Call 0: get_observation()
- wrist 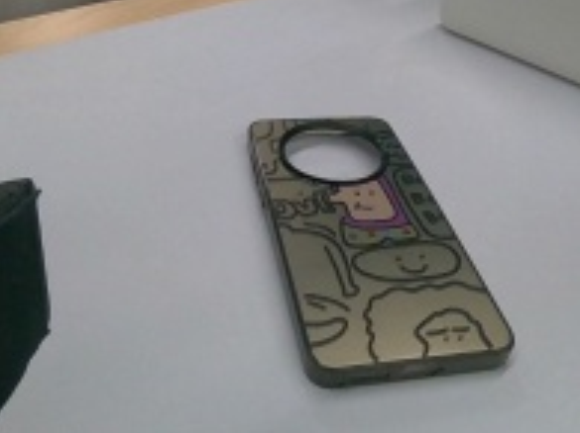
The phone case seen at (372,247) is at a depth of 10.7 inches.
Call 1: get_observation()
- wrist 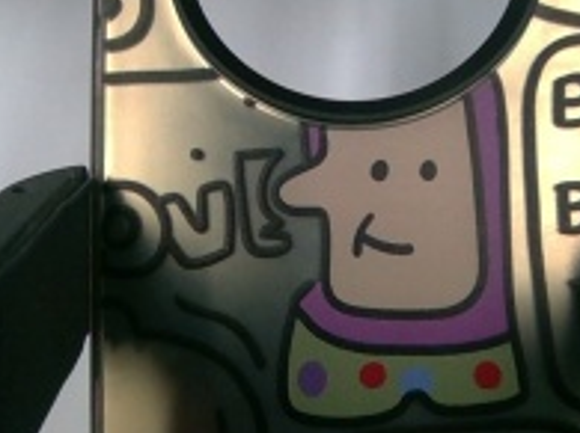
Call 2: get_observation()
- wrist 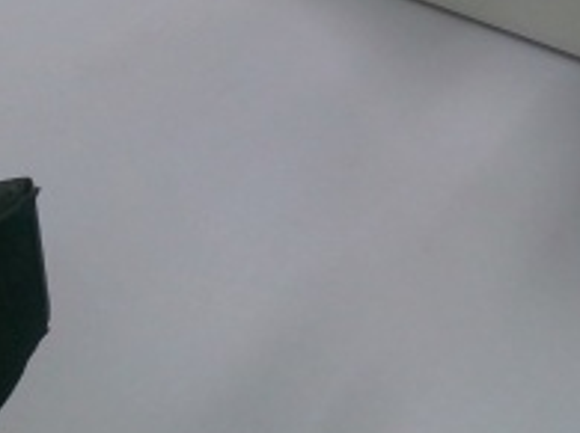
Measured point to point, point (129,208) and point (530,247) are 6.2 inches apart.
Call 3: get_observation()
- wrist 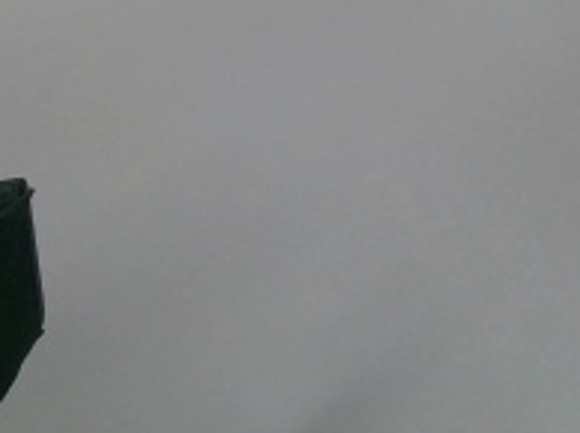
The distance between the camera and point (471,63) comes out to 11.4 inches.
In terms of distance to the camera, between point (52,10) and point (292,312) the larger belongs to point (52,10).
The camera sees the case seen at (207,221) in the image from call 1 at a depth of 3.4 inches.
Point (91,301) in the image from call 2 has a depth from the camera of 8.8 inches.
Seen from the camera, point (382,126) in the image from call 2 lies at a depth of 11.7 inches.
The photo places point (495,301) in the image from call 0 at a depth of 10.0 inches.
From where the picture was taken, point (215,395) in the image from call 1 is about 3.4 inches away.
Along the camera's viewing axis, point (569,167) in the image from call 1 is 3.3 inches out.
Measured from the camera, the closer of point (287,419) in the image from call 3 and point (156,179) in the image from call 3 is point (287,419) in the image from call 3.
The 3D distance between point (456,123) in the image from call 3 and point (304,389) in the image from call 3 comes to 5.3 inches.
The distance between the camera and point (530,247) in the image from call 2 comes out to 9.9 inches.
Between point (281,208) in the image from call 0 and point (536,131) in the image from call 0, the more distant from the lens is point (536,131) in the image from call 0.
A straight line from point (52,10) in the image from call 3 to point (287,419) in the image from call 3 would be 9.7 inches long.
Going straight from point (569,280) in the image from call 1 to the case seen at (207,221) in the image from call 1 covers 1.9 inches.
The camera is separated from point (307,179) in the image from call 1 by 3.4 inches.
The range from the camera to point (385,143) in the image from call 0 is 13.2 inches.
